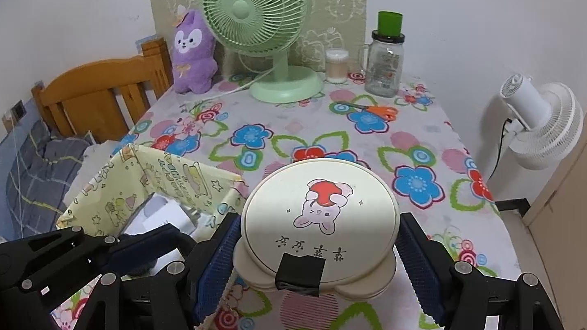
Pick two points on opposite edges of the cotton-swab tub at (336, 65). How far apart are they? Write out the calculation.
True size: about 8.4 cm
Edges: (337, 48), (337, 83)
Size in the image = 83 - 48 = 35 px
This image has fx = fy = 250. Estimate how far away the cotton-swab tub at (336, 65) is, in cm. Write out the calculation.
Depth = focal length * true size / size in the image = 250 * 8.4 / 35 = 60.0 cm
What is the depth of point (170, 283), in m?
0.06
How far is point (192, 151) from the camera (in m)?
0.40
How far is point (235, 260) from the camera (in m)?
0.10
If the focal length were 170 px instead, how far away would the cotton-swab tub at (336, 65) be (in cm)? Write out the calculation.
Depth = focal length * true size / size in the image = 170 * 8.4 / 35 = 40.8 cm
